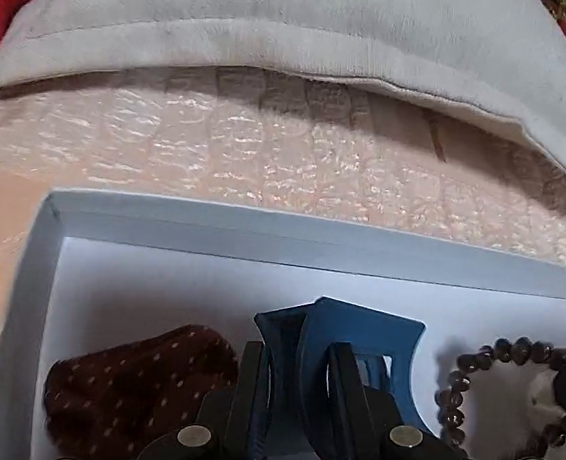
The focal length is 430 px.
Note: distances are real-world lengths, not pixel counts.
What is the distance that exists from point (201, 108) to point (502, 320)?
203mm

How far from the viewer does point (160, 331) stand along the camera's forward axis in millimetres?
157

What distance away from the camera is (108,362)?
12.4cm

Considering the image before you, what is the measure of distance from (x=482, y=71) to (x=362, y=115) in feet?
0.271

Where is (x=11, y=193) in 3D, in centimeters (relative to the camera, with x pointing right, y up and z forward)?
(-12.0, 1.8, 16.0)

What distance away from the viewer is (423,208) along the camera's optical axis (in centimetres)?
23.5

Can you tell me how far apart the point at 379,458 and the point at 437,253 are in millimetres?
133

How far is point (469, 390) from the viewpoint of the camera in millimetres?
180

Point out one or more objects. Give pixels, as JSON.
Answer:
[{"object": "dark brown bead bracelet", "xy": [495, 365]}]

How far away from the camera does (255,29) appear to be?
0.186m

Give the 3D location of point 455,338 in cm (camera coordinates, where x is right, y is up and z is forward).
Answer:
(8.7, -5.4, 19.7)

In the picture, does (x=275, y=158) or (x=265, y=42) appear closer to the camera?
(x=265, y=42)

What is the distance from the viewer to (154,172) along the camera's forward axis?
191mm

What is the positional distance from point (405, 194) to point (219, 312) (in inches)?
5.04

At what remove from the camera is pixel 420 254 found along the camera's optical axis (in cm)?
18.9

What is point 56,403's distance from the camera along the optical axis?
0.374ft

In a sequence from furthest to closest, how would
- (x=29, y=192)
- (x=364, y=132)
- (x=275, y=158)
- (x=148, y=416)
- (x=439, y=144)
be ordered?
(x=439, y=144) > (x=364, y=132) > (x=275, y=158) > (x=29, y=192) > (x=148, y=416)

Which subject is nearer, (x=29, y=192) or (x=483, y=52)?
(x=29, y=192)
